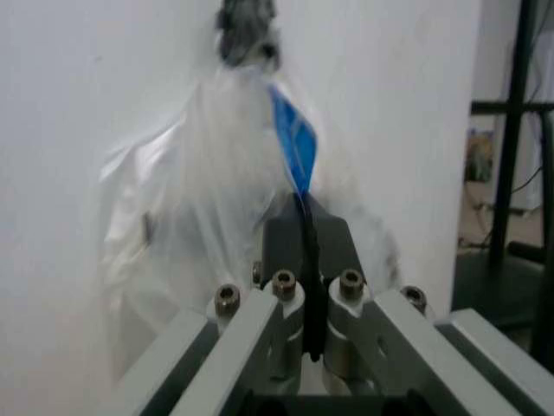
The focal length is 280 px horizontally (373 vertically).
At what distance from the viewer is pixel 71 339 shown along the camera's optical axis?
23.5 cm

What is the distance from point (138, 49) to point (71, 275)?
15.2 centimetres

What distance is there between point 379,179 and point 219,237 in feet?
0.904

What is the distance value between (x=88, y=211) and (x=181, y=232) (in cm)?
7.5

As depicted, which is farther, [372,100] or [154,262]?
[372,100]

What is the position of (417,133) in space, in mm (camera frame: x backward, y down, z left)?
(-475, -94, -240)

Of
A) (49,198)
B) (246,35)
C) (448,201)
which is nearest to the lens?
(49,198)

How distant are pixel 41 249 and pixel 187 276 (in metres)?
0.113

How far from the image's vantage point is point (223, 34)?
26.0cm

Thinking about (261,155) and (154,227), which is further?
(261,155)

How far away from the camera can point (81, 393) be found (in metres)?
0.244

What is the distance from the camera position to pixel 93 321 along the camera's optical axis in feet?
0.793

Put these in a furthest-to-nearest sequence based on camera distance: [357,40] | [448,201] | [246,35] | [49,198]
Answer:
[448,201] → [357,40] → [246,35] → [49,198]

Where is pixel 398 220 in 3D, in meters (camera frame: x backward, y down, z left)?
(-0.476, 0.016, -0.208)

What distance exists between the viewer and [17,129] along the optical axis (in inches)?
7.93

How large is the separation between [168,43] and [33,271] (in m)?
0.177

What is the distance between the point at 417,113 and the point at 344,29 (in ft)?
0.631

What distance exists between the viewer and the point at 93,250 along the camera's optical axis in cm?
23.3

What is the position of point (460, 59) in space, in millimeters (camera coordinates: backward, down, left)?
(-522, -208, -345)

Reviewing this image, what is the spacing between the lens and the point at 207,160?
0.265 metres

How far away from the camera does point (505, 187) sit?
925mm

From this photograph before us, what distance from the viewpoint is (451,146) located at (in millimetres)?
543

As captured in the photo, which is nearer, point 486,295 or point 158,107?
point 158,107
